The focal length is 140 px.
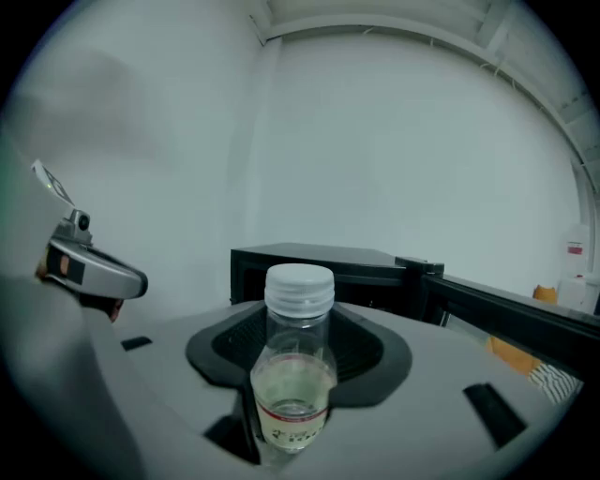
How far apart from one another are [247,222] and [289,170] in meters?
0.303

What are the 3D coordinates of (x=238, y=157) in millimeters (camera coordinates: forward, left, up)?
(623, 305, 391)

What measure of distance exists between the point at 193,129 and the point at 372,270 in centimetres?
76.4

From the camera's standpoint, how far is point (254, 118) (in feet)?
2.009

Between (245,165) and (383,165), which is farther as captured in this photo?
(245,165)

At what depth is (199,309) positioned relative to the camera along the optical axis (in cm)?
52.1

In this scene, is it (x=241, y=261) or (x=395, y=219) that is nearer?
(x=241, y=261)

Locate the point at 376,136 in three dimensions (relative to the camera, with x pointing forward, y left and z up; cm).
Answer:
(49.9, -33.3, 43.1)

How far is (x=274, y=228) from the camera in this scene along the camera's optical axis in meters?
0.626

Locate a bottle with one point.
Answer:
(297, 338)

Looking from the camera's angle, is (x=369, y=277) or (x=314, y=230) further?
(x=314, y=230)

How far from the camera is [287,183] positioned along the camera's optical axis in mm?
605

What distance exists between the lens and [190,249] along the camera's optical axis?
0.494 metres

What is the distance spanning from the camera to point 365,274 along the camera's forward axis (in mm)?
218

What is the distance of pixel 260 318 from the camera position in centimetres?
7.9

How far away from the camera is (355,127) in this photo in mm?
521

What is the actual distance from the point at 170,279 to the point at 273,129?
81.1 centimetres

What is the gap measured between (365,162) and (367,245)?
340 millimetres
